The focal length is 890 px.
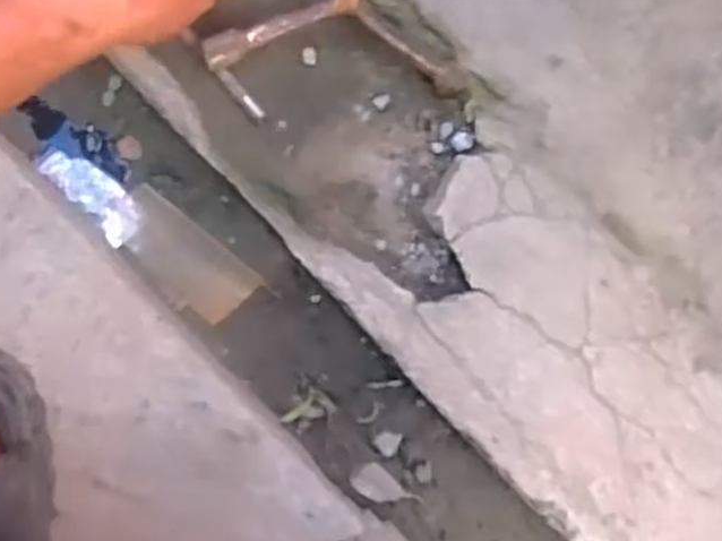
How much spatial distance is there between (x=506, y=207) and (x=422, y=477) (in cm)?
19.2

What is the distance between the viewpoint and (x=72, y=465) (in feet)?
1.695

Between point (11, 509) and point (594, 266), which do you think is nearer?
point (11, 509)

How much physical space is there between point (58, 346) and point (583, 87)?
1.134 ft

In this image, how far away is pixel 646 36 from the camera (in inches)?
21.69

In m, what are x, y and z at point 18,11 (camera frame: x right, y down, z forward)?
(-0.135, -0.102, 0.333)

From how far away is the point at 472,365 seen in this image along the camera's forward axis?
1.801ft

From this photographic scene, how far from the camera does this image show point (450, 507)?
622 millimetres

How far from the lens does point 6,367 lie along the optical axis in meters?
0.482

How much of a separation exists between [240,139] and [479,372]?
199mm

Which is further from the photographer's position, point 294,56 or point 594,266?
point 594,266

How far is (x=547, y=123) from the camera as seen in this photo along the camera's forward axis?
540mm

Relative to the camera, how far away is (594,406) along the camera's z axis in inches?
22.71

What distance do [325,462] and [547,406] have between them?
0.144 meters

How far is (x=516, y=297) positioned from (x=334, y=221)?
119 millimetres

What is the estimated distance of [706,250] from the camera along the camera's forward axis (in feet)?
1.919

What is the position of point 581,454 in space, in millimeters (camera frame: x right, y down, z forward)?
(133, 112, 578)

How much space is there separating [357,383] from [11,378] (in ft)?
0.701

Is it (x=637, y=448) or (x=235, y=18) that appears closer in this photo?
(x=235, y=18)

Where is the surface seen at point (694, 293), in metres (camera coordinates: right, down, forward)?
(0.206, 0.013, 0.587)

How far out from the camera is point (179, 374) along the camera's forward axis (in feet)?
1.717
